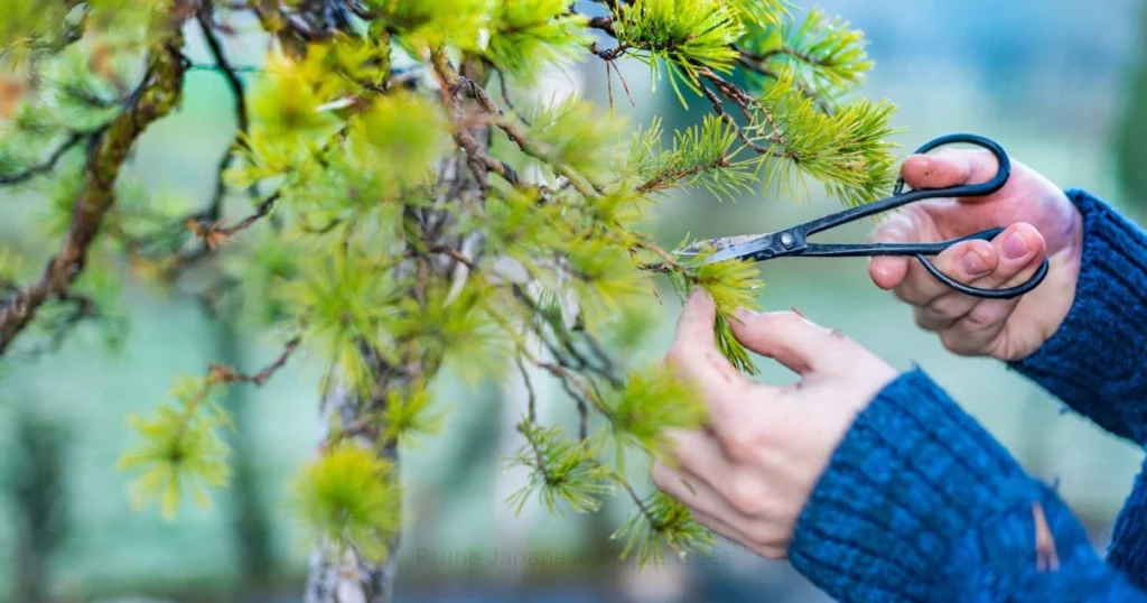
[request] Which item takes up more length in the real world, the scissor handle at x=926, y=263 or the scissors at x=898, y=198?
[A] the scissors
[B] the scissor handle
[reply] [A]
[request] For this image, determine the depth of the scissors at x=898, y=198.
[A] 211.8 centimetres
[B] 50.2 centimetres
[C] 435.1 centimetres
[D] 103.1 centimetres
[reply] [B]
